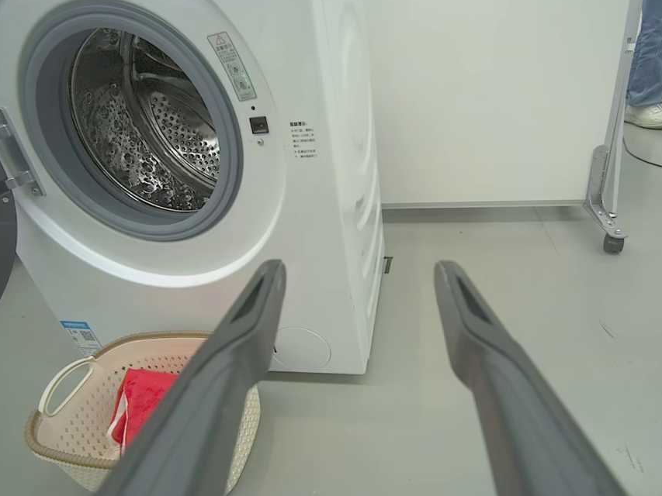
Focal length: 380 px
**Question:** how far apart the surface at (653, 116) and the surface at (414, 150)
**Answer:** Roughly 149.9 centimetres

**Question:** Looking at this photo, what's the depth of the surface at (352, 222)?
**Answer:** Roughly 55.4 centimetres

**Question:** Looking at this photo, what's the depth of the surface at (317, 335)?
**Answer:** Roughly 60.7 centimetres

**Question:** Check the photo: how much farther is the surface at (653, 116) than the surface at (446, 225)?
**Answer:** Roughly 57.2 centimetres

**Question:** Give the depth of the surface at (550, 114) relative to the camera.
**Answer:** Roughly 90.4 centimetres

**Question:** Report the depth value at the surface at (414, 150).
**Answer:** Roughly 102.1 centimetres

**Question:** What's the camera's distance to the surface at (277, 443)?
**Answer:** Roughly 58.3 centimetres

